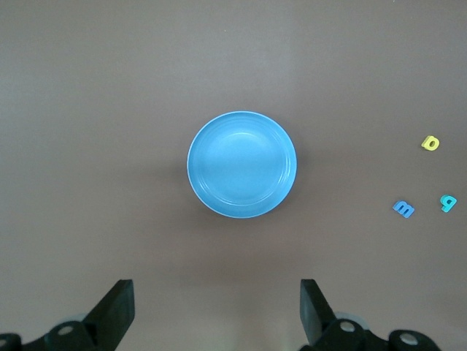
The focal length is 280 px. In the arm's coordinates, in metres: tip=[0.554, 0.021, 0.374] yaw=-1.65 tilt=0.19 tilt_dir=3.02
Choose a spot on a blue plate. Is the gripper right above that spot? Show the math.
Blue plate: pixel (241, 164)
Where the gripper would land: (231, 156)
Error right in the image ~ 0.019 m
Error up in the image ~ -0.016 m
Image right, in the arm's axes = (cos(yaw), sin(yaw)) = (cos(-1.65), sin(-1.65)) = (-0.079, -0.997)
Image up, in the arm's axes = (-sin(yaw), cos(yaw)) = (0.997, -0.079)
Move = error right * image right + error up * image up = 0.019 * (-0.079, -0.997) + (-0.016) * (0.997, -0.079) = (-0.017, -0.018) m
Target = tip + move = (0.554, 0.021) + (-0.017, -0.018) = (0.537, 0.003) m
Length of the move = sqrt((-0.017)**2 + (-0.018)**2) = 0.025 m
Lined up (within 0.02 m)? 0.025 >= 0.02, so no
